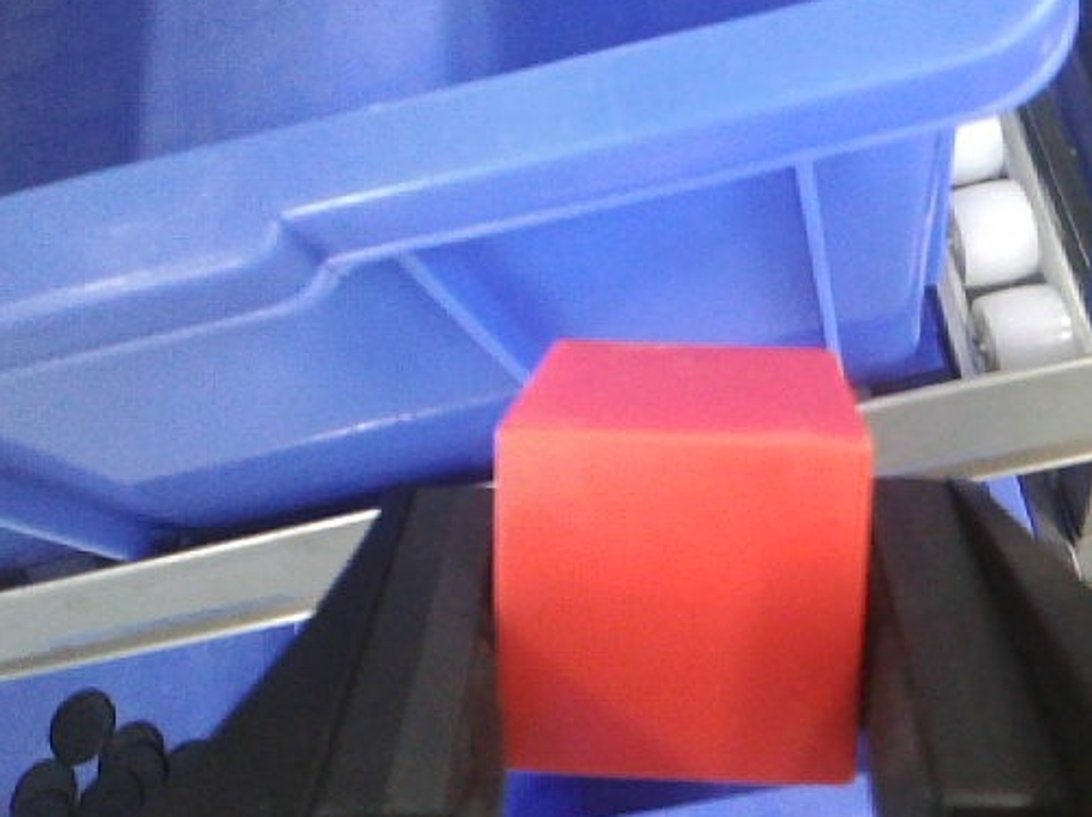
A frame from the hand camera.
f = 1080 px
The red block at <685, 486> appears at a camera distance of 9.4 cm.
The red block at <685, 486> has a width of 3.2 cm.
